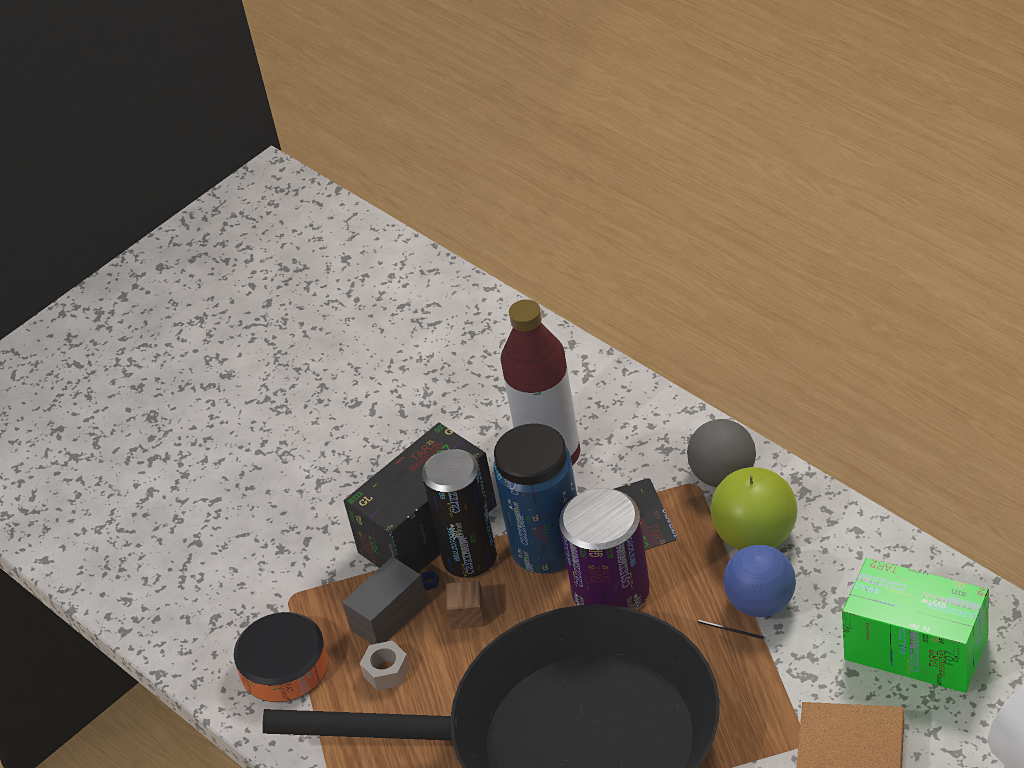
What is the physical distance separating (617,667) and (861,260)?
1371 millimetres

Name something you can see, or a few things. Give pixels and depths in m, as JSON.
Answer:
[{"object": "ball", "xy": [759, 580], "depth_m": 2.164}]

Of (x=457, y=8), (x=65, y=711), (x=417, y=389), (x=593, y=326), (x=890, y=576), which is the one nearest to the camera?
(x=890, y=576)

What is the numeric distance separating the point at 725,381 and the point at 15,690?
1.05 metres

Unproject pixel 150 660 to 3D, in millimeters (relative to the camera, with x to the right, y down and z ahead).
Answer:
(-345, 264, 2270)

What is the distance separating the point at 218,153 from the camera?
107.34 inches

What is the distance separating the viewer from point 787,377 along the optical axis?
327.9 cm

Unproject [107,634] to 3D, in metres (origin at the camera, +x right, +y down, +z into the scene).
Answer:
(-0.391, 0.242, 2.300)

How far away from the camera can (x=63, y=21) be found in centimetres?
247.3

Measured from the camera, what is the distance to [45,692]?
2933 mm

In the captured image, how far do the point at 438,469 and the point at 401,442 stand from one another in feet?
0.73

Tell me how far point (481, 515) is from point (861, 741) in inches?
16.39

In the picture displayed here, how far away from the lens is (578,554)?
2168 millimetres

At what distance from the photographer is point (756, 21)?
3.83 metres

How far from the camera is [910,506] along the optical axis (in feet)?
10.14

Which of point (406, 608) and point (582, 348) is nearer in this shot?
point (406, 608)

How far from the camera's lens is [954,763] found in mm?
2071

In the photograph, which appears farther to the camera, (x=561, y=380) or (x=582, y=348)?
(x=582, y=348)
